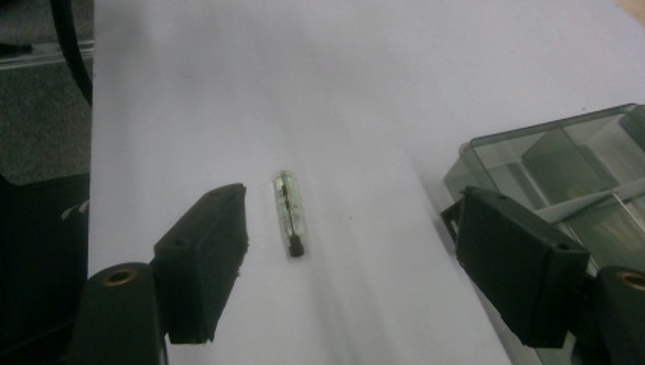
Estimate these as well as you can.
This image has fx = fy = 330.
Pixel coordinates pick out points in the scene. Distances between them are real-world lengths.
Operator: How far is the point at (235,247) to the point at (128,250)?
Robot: 12.3 centimeters
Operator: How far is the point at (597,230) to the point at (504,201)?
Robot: 15.1 centimeters
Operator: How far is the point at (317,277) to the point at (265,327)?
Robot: 3.6 centimeters
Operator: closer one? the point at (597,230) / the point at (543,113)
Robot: the point at (597,230)
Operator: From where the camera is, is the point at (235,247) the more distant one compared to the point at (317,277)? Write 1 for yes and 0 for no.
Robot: 0
